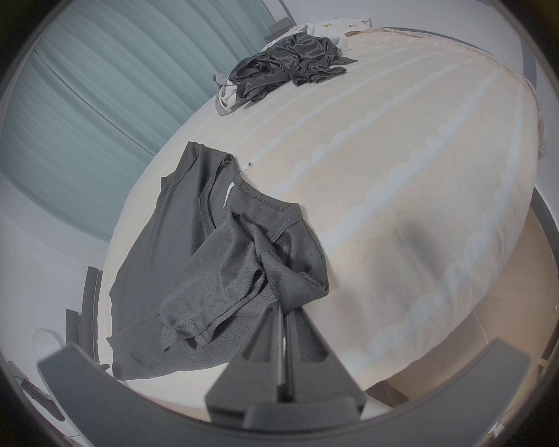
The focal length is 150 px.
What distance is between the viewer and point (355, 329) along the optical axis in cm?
7.9

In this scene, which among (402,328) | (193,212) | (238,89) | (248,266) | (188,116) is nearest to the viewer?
(402,328)

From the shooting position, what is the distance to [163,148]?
863mm

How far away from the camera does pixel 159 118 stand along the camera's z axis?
3.234 ft

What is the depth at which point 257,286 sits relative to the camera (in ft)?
0.374

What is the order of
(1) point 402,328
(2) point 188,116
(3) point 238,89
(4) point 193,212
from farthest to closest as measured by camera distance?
(2) point 188,116
(3) point 238,89
(4) point 193,212
(1) point 402,328

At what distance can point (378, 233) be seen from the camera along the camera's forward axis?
96mm

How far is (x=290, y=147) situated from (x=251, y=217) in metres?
0.101

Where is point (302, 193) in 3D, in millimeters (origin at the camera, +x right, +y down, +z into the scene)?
(22, -28, 141)

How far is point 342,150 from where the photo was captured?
0.140 metres

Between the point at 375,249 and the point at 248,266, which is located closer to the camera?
the point at 375,249

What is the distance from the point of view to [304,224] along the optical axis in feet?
0.401

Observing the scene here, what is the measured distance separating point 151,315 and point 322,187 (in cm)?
29.2

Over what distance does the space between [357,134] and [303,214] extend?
10.8cm

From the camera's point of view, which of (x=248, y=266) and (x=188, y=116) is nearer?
(x=248, y=266)

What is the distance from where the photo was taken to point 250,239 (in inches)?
5.34

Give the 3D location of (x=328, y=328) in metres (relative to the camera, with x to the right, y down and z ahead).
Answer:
(0.033, 0.069, 0.086)

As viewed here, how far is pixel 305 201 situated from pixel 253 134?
0.595ft

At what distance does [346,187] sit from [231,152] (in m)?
0.211

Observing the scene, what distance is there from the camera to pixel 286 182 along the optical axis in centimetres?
15.6

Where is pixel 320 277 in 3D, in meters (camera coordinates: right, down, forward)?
(0.028, 0.036, 0.099)

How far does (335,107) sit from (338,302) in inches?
9.26

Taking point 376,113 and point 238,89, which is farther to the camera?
point 238,89
